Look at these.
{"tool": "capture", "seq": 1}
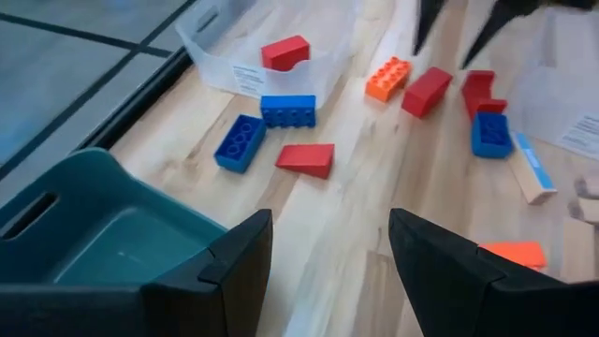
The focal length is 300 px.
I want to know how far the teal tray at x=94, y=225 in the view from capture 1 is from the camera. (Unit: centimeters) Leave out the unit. 28.9
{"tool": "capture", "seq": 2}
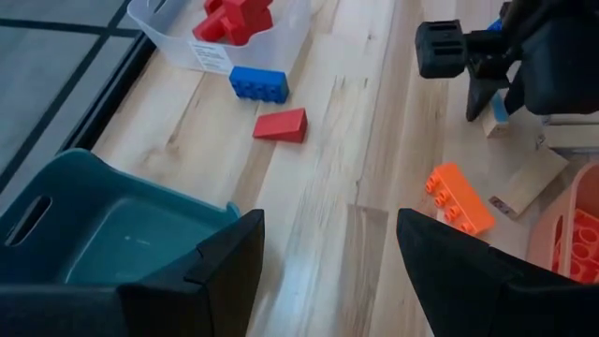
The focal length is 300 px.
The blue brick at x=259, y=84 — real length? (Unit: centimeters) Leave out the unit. 6.9
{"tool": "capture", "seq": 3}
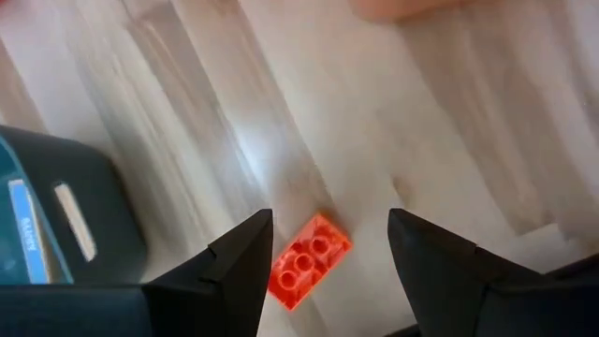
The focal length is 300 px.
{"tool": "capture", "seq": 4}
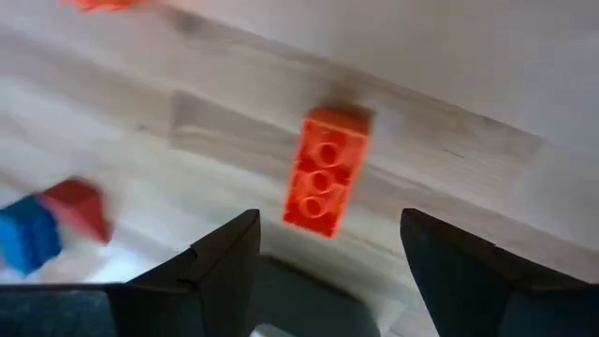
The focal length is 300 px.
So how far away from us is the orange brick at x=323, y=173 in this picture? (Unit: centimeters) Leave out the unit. 14.8
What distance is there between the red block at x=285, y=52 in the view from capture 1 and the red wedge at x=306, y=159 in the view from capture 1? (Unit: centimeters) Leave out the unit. 16.0
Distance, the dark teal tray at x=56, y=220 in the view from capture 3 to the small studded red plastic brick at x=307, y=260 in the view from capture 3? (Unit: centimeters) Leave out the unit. 14.7
